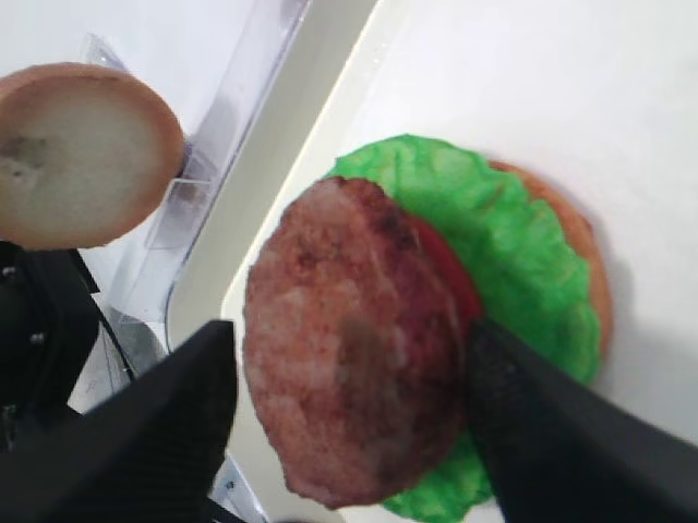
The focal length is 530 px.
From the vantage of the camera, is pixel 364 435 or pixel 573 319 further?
pixel 573 319

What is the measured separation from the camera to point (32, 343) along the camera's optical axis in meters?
0.371

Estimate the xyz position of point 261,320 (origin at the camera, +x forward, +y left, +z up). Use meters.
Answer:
(0.130, 0.022, -0.019)

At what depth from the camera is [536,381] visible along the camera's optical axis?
8.9cm

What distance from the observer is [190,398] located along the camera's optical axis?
0.092 metres

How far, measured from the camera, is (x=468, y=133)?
0.582ft

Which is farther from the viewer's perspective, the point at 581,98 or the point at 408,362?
the point at 581,98

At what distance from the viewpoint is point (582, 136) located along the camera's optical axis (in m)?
0.154

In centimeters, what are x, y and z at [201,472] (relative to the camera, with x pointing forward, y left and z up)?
(9.9, 2.8, -4.2)

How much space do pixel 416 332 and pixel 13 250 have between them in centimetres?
39.8

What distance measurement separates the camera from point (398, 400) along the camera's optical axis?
0.114 m

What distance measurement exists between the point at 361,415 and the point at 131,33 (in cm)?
30.6

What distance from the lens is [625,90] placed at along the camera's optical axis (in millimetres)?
147

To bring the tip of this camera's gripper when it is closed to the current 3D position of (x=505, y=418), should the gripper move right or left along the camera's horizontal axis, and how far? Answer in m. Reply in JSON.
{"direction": "right", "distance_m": 0.028}

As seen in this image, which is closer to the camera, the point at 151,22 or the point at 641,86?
the point at 641,86

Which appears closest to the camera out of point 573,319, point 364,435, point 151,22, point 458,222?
point 364,435

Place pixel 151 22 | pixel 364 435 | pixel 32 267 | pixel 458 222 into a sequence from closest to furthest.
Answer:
pixel 364 435, pixel 458 222, pixel 151 22, pixel 32 267

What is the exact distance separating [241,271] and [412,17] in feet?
0.442

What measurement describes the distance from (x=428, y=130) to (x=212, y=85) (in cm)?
14.0

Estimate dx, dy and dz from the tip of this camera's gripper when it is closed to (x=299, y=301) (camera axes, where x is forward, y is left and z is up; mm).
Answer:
(1, 12, 12)

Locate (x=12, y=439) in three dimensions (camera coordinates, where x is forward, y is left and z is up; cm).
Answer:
(39.3, 24.9, -14.3)

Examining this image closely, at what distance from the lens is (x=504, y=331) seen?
110mm

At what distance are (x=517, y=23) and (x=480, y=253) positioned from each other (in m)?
0.074

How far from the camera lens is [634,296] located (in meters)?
0.145

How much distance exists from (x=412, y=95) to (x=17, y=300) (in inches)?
13.13

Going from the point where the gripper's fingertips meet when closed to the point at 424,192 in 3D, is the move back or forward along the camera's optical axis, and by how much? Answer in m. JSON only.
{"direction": "forward", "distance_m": 0.042}

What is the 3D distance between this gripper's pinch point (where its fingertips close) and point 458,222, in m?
0.056
